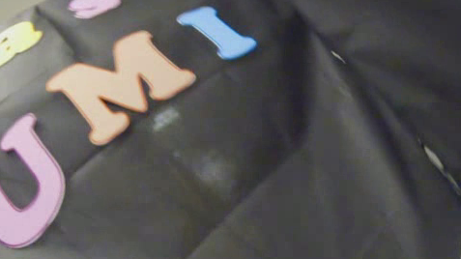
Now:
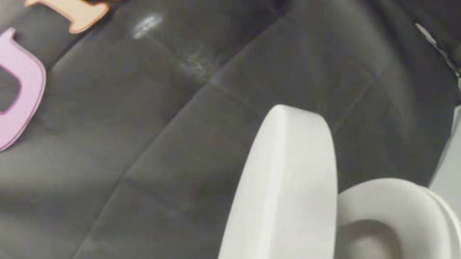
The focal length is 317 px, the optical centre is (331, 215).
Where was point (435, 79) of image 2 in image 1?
[443, 212]
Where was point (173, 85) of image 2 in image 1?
[191, 218]
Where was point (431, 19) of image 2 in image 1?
[439, 141]
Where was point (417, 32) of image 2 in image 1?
[425, 158]
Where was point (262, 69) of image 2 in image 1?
[277, 212]
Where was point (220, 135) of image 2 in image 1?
out of view
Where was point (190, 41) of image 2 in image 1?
[209, 170]
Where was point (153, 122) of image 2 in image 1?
[169, 255]
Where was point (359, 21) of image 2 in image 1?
[372, 157]
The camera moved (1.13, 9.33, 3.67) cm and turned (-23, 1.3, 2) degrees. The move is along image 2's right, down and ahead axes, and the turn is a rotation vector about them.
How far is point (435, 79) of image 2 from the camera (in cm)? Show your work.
Same point in image 1: (443, 212)
Lens distortion: too large to triangulate
Estimated depth ≈ 96.1 cm
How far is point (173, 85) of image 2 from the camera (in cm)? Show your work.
Same point in image 1: (191, 218)
Lens distortion: too large to triangulate
Estimated depth ≈ 60.2 cm
